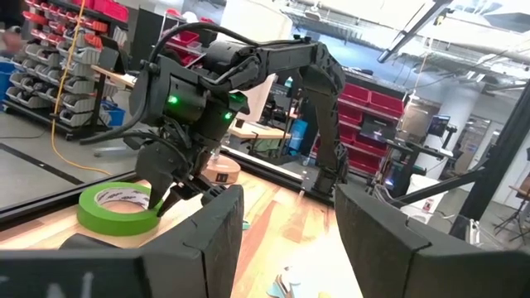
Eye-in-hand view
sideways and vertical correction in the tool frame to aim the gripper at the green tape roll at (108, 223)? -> 0.231 m to the left; 0.163 m down
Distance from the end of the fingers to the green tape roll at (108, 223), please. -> roughly 0.354 m
